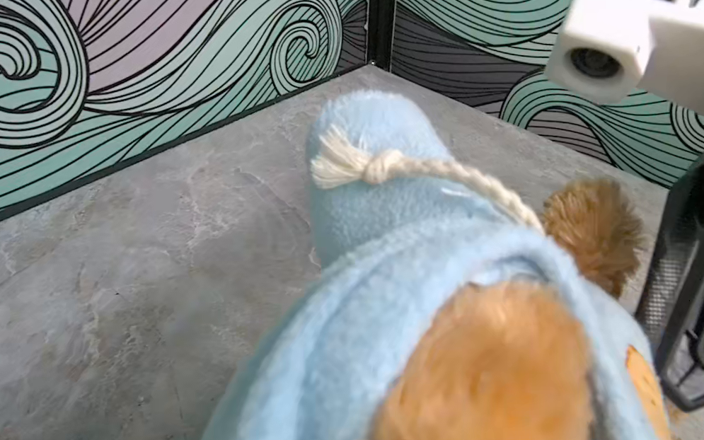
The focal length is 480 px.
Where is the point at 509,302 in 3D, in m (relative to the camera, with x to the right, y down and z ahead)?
(0.026, 0.013, 0.074)

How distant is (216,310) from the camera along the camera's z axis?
0.382 meters

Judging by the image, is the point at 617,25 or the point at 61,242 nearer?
the point at 617,25

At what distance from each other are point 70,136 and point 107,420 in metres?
0.297

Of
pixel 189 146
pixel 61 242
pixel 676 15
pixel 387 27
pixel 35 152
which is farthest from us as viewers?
pixel 387 27

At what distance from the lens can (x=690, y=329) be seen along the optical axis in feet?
0.389

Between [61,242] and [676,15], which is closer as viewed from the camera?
[676,15]

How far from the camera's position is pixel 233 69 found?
0.630 m

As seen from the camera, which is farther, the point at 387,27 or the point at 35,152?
the point at 387,27

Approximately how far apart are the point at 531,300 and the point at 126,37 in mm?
541

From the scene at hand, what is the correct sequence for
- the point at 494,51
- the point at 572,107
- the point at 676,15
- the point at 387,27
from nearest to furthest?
the point at 676,15 < the point at 572,107 < the point at 494,51 < the point at 387,27

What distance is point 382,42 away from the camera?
79.4cm

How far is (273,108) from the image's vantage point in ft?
2.048

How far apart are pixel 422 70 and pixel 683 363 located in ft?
2.337

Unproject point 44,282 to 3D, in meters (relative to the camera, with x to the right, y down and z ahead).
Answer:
(-0.217, 0.044, 0.404)

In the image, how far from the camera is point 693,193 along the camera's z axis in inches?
6.00

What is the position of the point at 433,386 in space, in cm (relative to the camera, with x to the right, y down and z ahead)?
(1.2, 2.2, 6.6)

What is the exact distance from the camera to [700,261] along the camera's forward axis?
12.0 centimetres

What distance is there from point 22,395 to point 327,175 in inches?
11.83

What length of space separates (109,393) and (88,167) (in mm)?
276

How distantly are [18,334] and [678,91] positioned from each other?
411mm

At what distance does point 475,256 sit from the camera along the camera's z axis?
80 mm

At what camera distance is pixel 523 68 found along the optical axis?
0.669m
